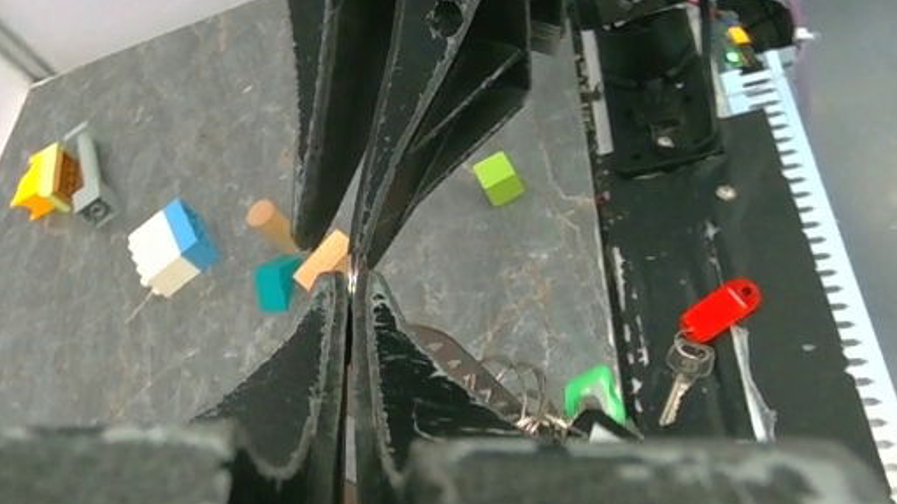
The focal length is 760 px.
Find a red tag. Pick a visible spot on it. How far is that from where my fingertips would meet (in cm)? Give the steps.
Where the fingertips would meet: at (351, 289), depth ≈ 14.9 cm
Red tag: at (734, 301), depth ≈ 43.9 cm
Forward = object depth - fingertip depth = 43.9 - 14.9 = 29.0 cm
Right of the fingertips ≈ 21.9 cm
Down from the fingertips ≈ 4.4 cm
Straight-line distance = √(forward² + right² + down²) = √(29.0² + 21.9² + 4.4²) = 36.6 cm
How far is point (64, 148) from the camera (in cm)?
82.7
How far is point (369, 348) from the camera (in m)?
0.10
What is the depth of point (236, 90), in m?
0.79
